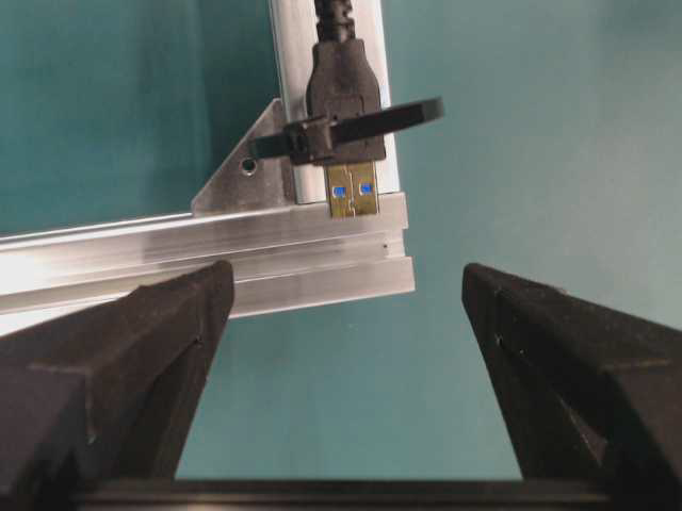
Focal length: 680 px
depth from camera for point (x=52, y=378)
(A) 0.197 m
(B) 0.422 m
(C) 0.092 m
C

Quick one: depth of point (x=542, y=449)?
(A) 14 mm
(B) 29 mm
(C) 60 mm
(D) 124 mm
D

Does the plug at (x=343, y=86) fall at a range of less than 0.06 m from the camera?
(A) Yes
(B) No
B

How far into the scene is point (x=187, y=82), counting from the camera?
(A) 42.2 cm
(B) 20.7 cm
B

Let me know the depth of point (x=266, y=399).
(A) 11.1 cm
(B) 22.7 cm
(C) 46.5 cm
B

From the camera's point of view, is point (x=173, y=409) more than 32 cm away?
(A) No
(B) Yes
A

